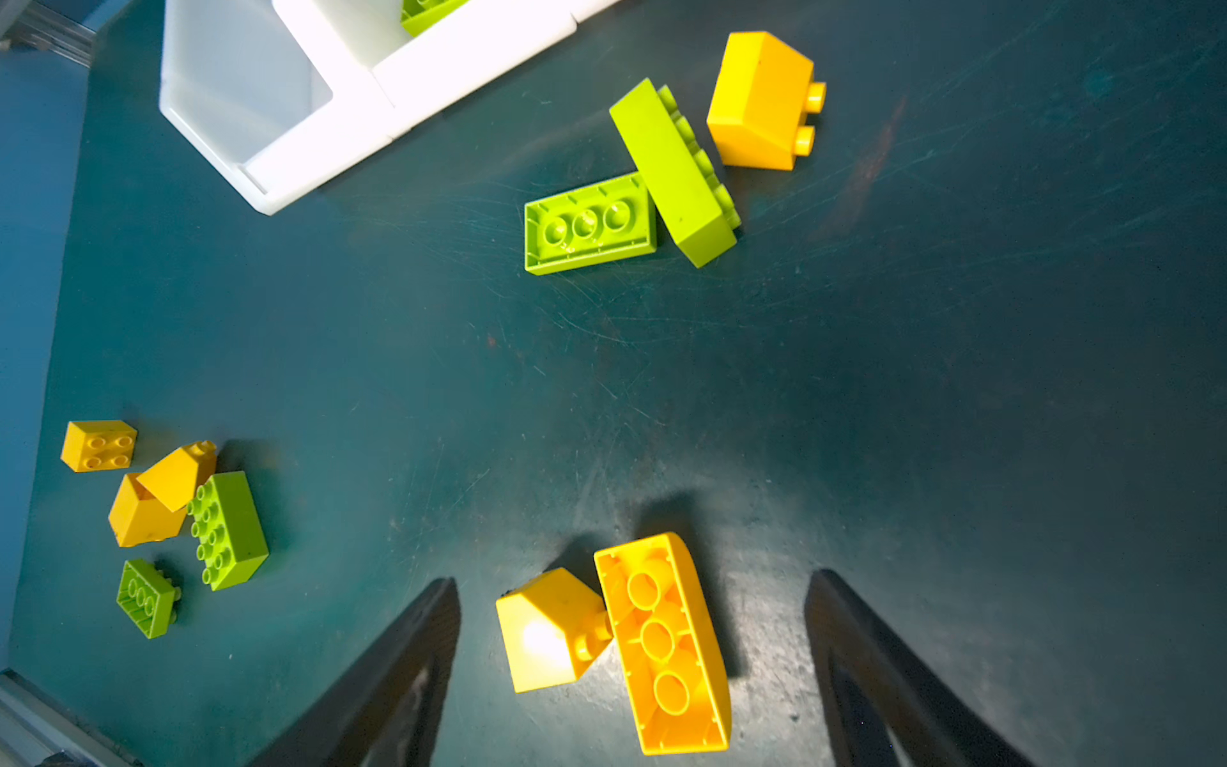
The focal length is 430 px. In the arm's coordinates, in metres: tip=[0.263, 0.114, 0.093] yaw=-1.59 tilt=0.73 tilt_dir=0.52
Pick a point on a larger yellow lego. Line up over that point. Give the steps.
Larger yellow lego: at (649, 576)
Where the gripper would land: (715, 536)
Error right in the picture ≈ -0.021 m
Error up in the picture ≈ -0.011 m
Picture right, in the arm's axes = (cos(yaw), sin(yaw)) = (cos(-1.59), sin(-1.59)) = (-0.019, -1.000)
Picture up, in the arm's axes = (-sin(yaw), cos(yaw)) = (1.000, -0.019)
Move = error right × picture right + error up × picture up = -0.021 × (-0.019, -1.000) + (-0.011) × (1.000, -0.019) = (-0.011, 0.021) m
Target = tip + move = (0.263, 0.114) + (-0.011, 0.021) = (0.252, 0.135) m
Distance to move = √((-0.011)² + 0.021²) = 0.024 m
Already lined up (within 0.02 m)? 0.024 ≥ 0.02, so no
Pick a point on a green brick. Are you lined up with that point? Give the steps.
Green brick: at (692, 198)
Where the gripper would land: (715, 536)
Error right in the picture ≈ 0.001 m
Error up in the picture ≈ 0.118 m
Picture right, in the arm's axes = (cos(yaw), sin(yaw)) = (cos(-1.59), sin(-1.59)) = (-0.019, -1.000)
Picture up, in the arm's axes = (-sin(yaw), cos(yaw)) = (1.000, -0.019)
Move = error right × picture right + error up × picture up = 0.001 × (-0.019, -1.000) + 0.118 × (1.000, -0.019) = (0.118, -0.003) m
Target = tip + move = (0.263, 0.114) + (0.118, -0.003) = (0.381, 0.111) m
Distance to move = √(0.118² + (-0.003)²) = 0.118 m
Lined up (within 0.02 m)? 0.118 ≥ 0.02, so no
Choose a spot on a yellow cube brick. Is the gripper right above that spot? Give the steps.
Yellow cube brick: at (142, 520)
Where the gripper would land: (715, 536)
Error right in the picture ≈ -0.417 m
Error up in the picture ≈ -0.024 m (measured parallel to the ground, though from here the point appears above the landing spot)
Picture right, in the arm's axes = (cos(yaw), sin(yaw)) = (cos(-1.59), sin(-1.59)) = (-0.019, -1.000)
Picture up, in the arm's axes = (-sin(yaw), cos(yaw)) = (1.000, -0.019)
Move = error right × picture right + error up × picture up = -0.417 × (-0.019, -1.000) + (-0.024) × (1.000, -0.019) = (-0.016, 0.417) m
Target = tip + move = (0.263, 0.114) + (-0.016, 0.417) = (0.247, 0.531) m
Distance to move = √((-0.016)² + 0.417²) = 0.417 m
Lined up (within 0.02 m)? 0.417 ≥ 0.02, so no
